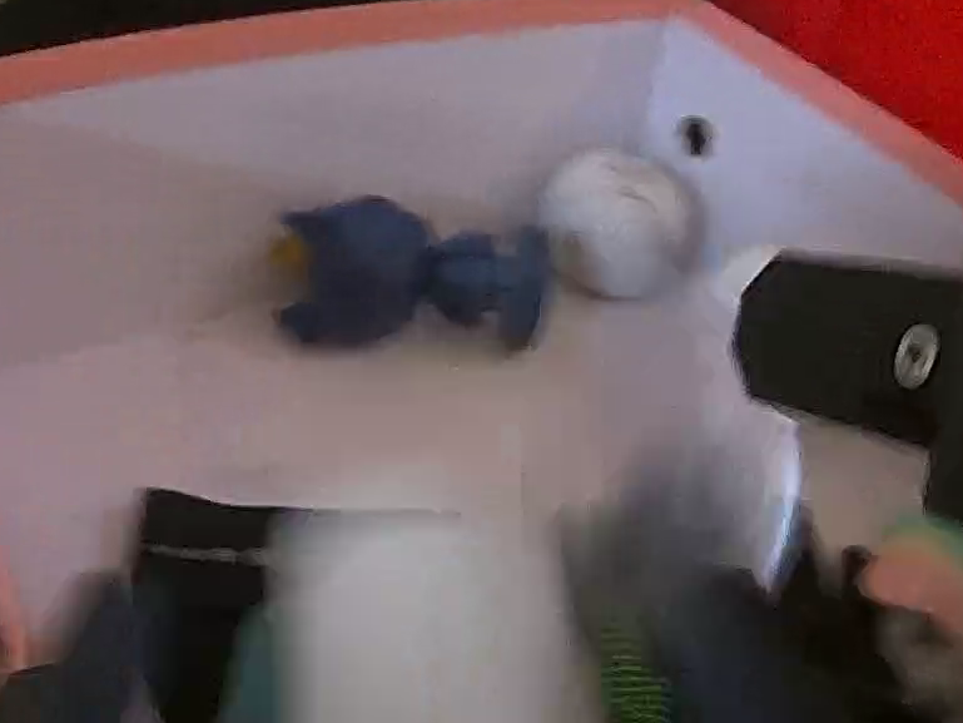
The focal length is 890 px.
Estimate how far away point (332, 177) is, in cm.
33.3
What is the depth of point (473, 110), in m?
0.349
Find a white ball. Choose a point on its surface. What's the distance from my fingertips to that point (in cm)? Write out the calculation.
Where the fingertips would meet: pixel (412, 551), depth ≈ 13.1 cm
White ball: pixel (616, 223), depth ≈ 38.3 cm
Ahead = object depth - fingertip depth = 38.3 - 13.1 = 25.2 cm
Right of the fingertips ≈ 8.9 cm
Down from the fingertips ≈ -7.7 cm
Straight-line distance = √(ahead² + right² + down²) = √(25.2² + 8.9² + (-7.7)²) = 27.8 cm
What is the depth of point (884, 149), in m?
0.319
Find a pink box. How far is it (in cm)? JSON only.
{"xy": [297, 35], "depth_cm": 29.4}
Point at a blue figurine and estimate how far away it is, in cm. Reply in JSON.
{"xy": [410, 273], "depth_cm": 33.6}
